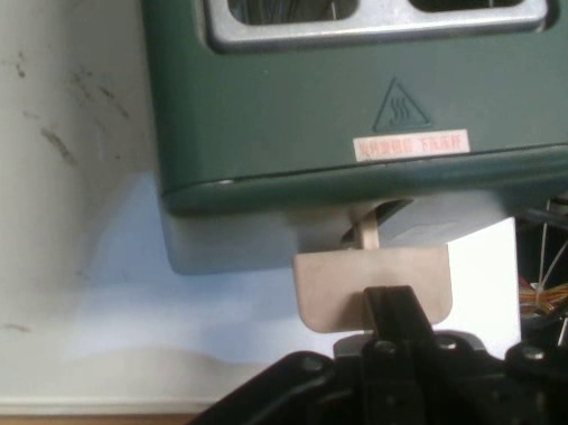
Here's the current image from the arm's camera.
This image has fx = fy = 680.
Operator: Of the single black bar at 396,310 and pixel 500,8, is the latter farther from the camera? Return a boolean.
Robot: true
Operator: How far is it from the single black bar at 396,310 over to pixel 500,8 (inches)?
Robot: Approximately 3.5 in.
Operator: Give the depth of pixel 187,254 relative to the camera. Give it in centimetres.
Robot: Estimated at 24.0 cm.
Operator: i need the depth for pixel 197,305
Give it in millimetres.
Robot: Close to 317 mm.
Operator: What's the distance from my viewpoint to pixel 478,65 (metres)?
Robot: Depth: 0.183 m.
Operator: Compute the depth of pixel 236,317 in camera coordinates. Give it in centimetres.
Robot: Pixel 236,317 sits about 31.8 cm away.
